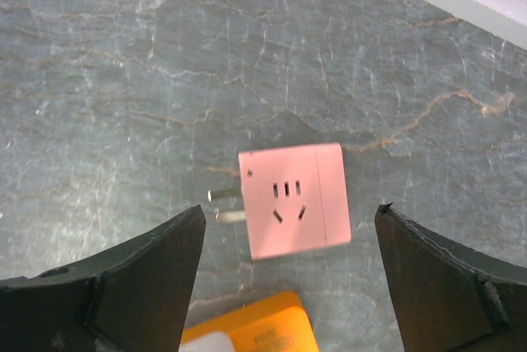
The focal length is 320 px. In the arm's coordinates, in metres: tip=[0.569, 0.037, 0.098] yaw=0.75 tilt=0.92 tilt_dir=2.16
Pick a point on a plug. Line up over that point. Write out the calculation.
Plug: at (293, 215)
Where the gripper would land: (281, 208)
Error right in the image: about 0.007 m
Error up in the image: about -0.005 m
Image right, in the arm's axes = (cos(yaw), sin(yaw)) = (cos(0.75), sin(0.75)) = (0.732, 0.682)
Image up, in the arm's axes = (-sin(yaw), cos(yaw)) = (-0.682, 0.732)
Move = error right * image right + error up * image up = 0.007 * (0.732, 0.682) + (-0.005) * (-0.682, 0.732) = (0.009, 0.001) m
Target = tip + move = (0.569, 0.037) + (0.009, 0.001) = (0.578, 0.038) m
Distance to move = sqrt(0.009^2 + 0.001^2) = 0.009 m
Lined up already (within 0.02 m)? 0.009 < 0.02, so yes
